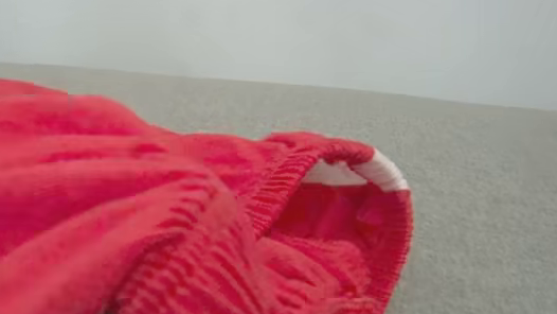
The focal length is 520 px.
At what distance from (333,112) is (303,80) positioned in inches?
9.23

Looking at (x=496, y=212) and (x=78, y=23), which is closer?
(x=496, y=212)

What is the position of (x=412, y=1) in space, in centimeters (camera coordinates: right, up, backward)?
(11.7, 13.8, -53.3)

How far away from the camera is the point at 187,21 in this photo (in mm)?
563

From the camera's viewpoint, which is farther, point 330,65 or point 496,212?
point 330,65

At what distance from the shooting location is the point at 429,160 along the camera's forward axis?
304mm

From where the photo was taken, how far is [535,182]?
296 millimetres

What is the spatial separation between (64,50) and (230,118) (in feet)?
1.169

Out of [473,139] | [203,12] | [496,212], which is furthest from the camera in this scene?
[203,12]

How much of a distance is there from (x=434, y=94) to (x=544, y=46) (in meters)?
0.096

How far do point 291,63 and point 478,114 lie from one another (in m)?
0.239

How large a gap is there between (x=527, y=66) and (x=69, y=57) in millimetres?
469

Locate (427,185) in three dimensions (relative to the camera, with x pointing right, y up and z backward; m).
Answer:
(0.072, -0.015, -0.281)

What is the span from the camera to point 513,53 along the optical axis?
54.4cm

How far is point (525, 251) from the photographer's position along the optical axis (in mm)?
244

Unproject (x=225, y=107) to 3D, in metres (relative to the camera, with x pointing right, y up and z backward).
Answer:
(-0.035, 0.031, -0.342)

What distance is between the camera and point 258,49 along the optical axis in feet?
1.862

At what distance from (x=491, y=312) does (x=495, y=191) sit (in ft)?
0.287

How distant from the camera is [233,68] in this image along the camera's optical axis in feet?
1.906

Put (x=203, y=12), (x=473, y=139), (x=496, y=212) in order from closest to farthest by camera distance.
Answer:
1. (x=496, y=212)
2. (x=473, y=139)
3. (x=203, y=12)

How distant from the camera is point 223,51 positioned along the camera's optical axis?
57.3cm

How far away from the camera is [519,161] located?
316 millimetres
